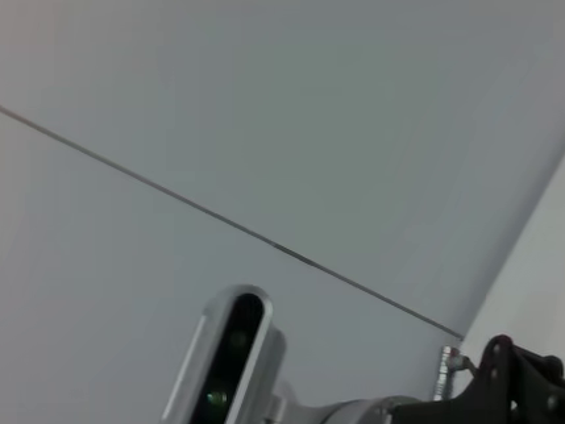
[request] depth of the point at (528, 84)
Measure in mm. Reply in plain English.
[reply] The camera is 804 mm from the point at (528, 84).
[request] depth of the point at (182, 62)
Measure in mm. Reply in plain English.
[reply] The camera is 756 mm from the point at (182, 62).
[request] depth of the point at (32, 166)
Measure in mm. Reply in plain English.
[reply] The camera is 753 mm from the point at (32, 166).
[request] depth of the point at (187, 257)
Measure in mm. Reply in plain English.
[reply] The camera is 785 mm from the point at (187, 257).
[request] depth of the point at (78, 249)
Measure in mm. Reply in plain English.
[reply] The camera is 771 mm from the point at (78, 249).
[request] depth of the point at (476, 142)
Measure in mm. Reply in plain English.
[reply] The camera is 806 mm from the point at (476, 142).
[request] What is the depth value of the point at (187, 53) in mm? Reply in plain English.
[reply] Depth: 755 mm.
